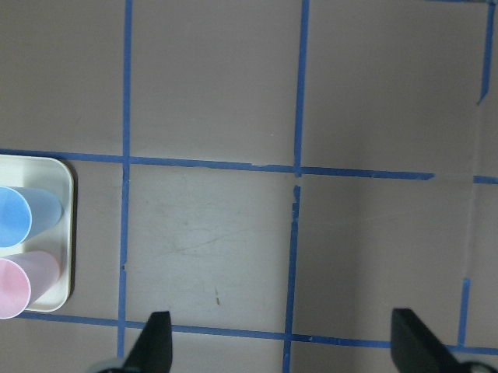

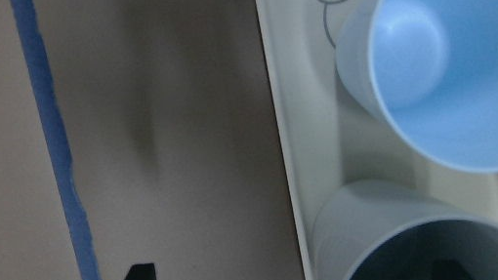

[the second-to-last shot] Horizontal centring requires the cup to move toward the right.
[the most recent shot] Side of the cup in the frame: right.
